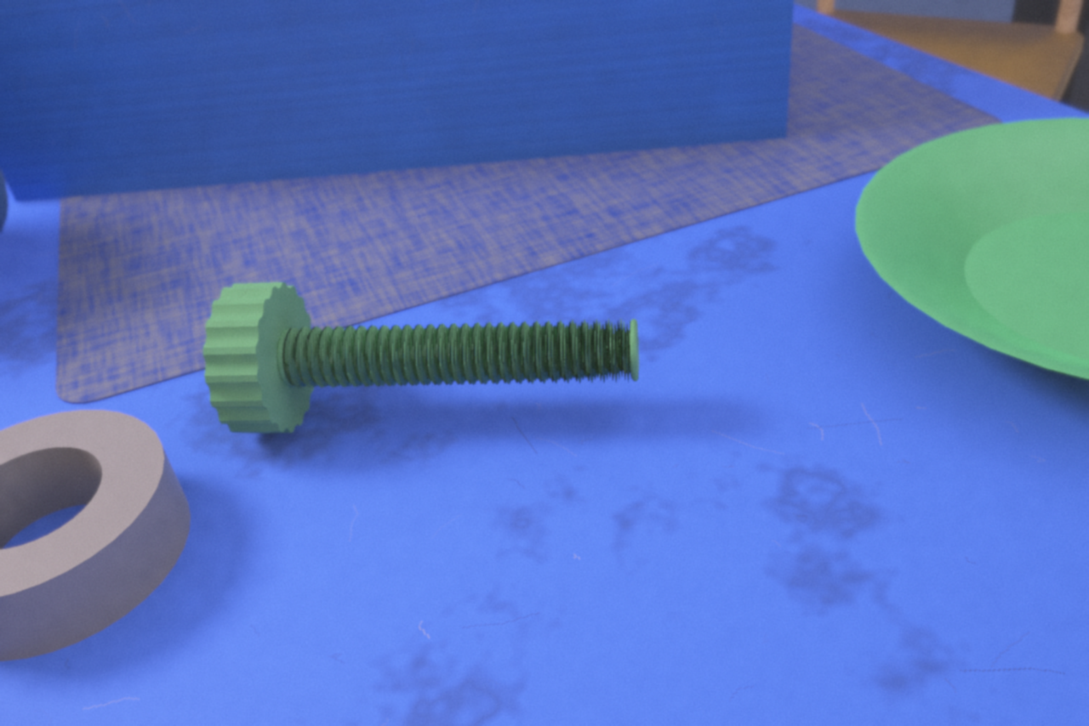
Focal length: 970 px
Q1. What's the range from the camera to the bolt at column 290, row 359? In inches, please. A rough figure will do. Digits only.
A1. 9

Q2. depth of point column 1, row 623
In inches, please. A rough figure will do. Digits only.
A2. 8

Q3. How far from the camera would you say point column 896, row 163 is? In inches, please. A rough figure will do. Digits only.
A3. 12

Q4. Where along the depth axis is point column 6, row 44, counting from the camera? In inches, please. A rough figure will do. Digits only.
A4. 14

